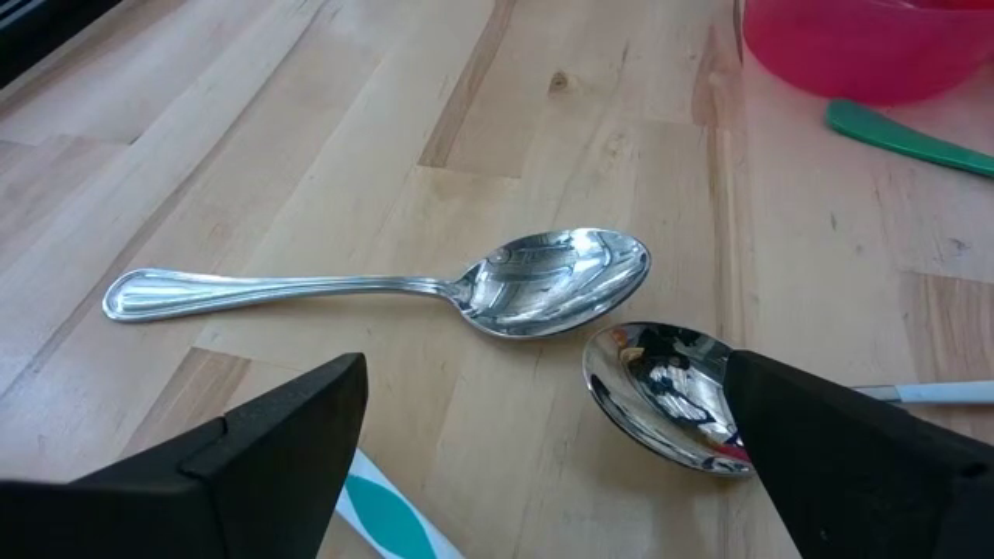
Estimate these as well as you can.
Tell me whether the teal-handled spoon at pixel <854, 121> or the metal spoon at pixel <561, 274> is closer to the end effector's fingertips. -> the metal spoon
